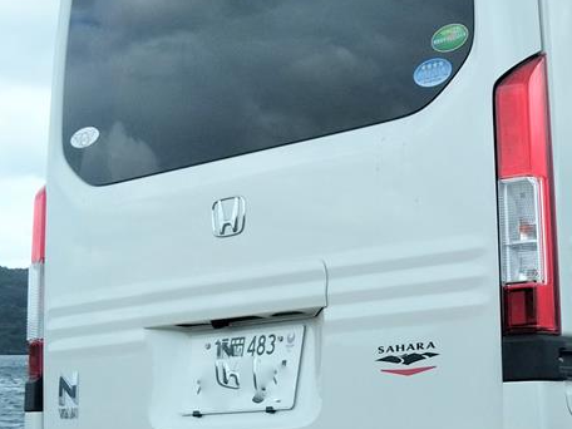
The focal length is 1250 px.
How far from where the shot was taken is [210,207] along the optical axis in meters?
3.26

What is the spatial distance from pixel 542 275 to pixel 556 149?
0.95 ft

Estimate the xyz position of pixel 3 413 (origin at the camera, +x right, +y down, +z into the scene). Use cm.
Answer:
(-789, 559, 3563)

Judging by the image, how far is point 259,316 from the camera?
310 cm

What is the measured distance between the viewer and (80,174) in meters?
3.75

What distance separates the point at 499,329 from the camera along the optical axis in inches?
102

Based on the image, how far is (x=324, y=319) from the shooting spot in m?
2.94

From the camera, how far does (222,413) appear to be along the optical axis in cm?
314

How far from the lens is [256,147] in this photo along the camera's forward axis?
3.21 meters

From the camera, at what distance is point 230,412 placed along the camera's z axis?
3.12 metres

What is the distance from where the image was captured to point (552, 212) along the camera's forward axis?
2.62m

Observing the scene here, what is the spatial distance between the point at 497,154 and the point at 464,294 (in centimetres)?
31

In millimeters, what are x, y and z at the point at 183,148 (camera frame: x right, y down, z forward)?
(-271, -175, 3419)

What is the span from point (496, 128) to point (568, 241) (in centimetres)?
29

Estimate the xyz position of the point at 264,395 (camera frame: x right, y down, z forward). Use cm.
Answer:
(-5, 44, 305)

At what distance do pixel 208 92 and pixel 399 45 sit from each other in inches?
25.8
